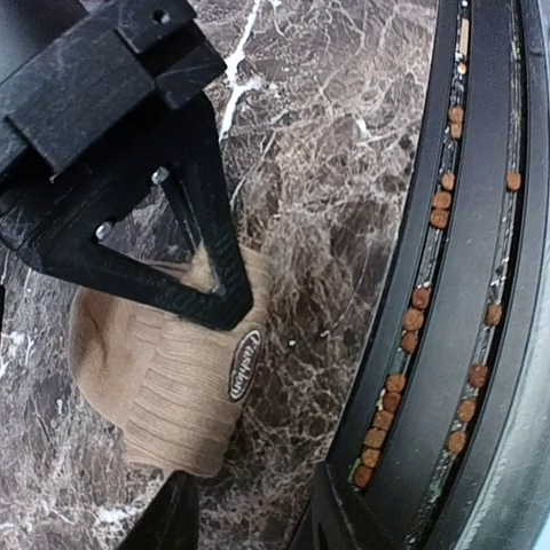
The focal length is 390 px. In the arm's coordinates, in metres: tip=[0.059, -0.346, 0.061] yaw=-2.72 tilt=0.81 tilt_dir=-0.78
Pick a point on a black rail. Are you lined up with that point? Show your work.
Black rail: at (480, 287)
Spot straight below the gripper: (304, 455)
Gap right in the picture ≈ 0.072 m
Gap up in the picture ≈ 0.056 m
Picture right, in the arm's axes = (cos(yaw), sin(yaw)) = (cos(-2.72), sin(-2.72)) = (-0.912, -0.409)
Picture up, in the arm's axes = (-sin(yaw), cos(yaw)) = (0.409, -0.912)
Move = gap right · picture right + gap up · picture up = 0.072 · (-0.912, -0.409) + 0.056 · (0.409, -0.912) = (-0.043, -0.081) m
New position = tip + move = (0.059, -0.346) + (-0.043, -0.081) = (0.016, -0.427) m
Length of the move = √((-0.043)² + (-0.081)²) = 0.092 m
Lined up (within 0.02 m)? 0.092 ≥ 0.02, so no
